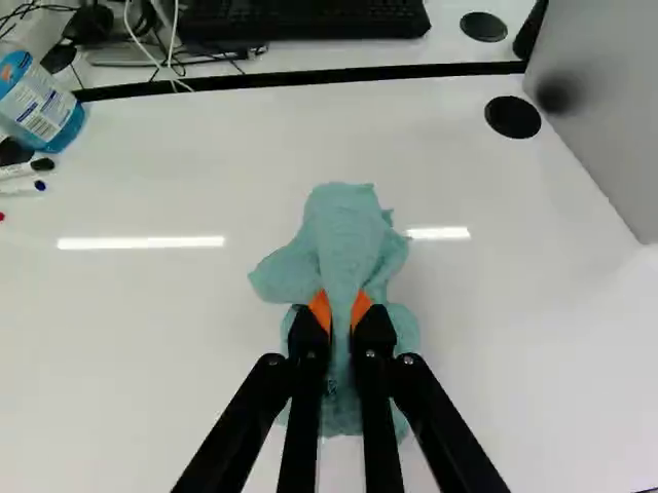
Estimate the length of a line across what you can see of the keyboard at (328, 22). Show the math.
True size ~ 42.7 cm
Opposite edges: (179, 22), (429, 22)
Apparent size = 429 - 179 = 250 px
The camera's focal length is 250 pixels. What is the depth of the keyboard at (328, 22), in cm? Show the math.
Distance from the camera = focal length * true size / apparent size = 250 * 42.7 / 250 = 42.7 cm
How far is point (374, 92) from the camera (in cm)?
40.5
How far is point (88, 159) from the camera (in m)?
0.369
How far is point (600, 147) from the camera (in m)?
0.321
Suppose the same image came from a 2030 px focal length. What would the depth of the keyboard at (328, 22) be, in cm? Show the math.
Distance from the camera = focal length * true size / apparent size = 2030 * 42.7 / 250 = 346.7 cm
